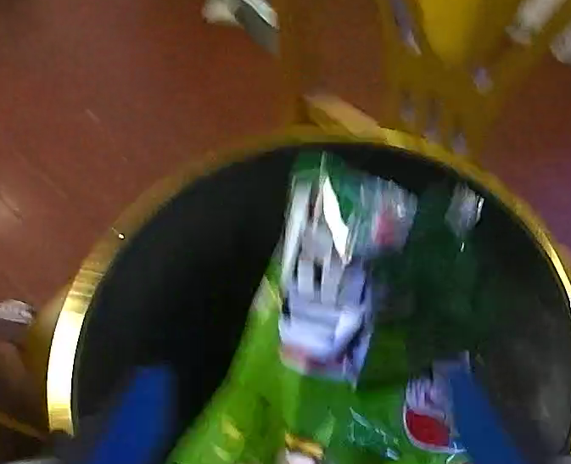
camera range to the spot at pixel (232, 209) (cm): 30
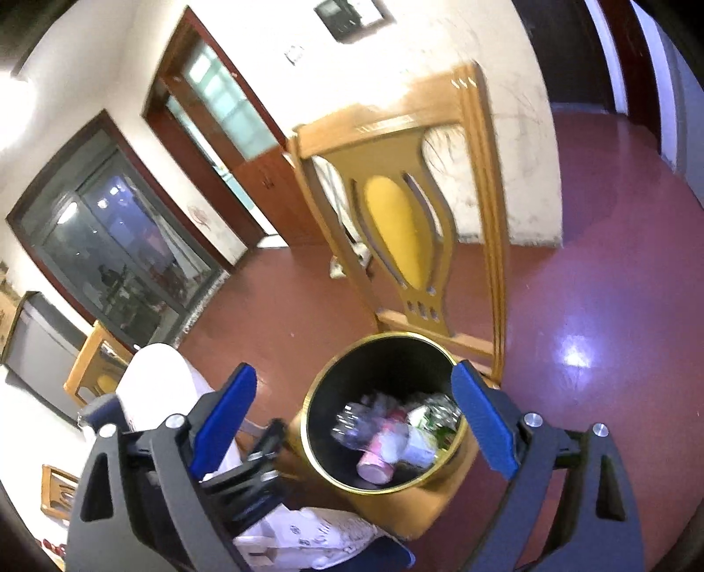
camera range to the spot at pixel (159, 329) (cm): 237
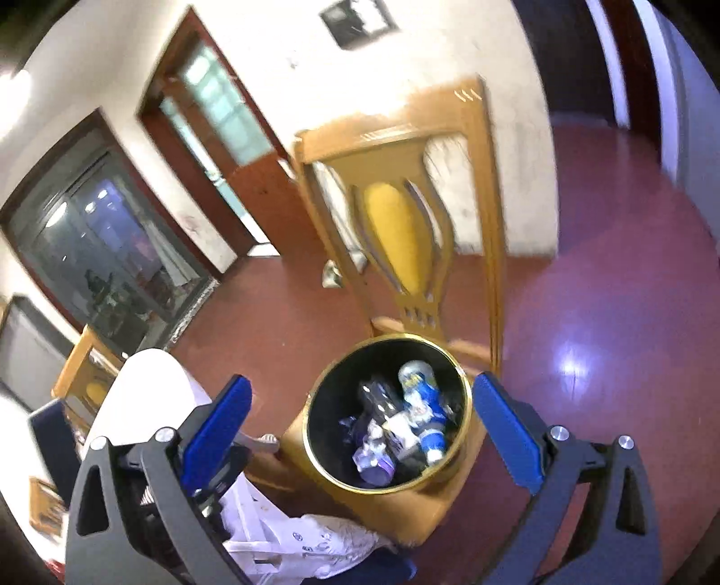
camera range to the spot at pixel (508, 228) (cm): 119
